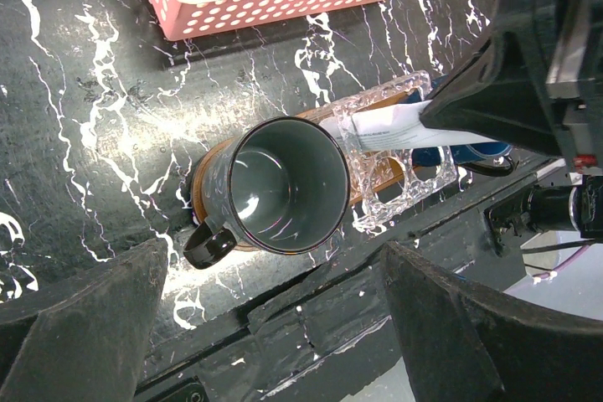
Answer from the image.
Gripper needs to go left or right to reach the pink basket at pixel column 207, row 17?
My answer: left.
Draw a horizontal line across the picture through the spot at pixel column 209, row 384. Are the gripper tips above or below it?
In the picture, the gripper tips are above the spot at pixel column 209, row 384.
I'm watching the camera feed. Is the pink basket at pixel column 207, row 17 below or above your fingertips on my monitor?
In the photo, the pink basket at pixel column 207, row 17 is above the fingertips.
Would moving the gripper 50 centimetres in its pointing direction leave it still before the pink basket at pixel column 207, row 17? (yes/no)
No
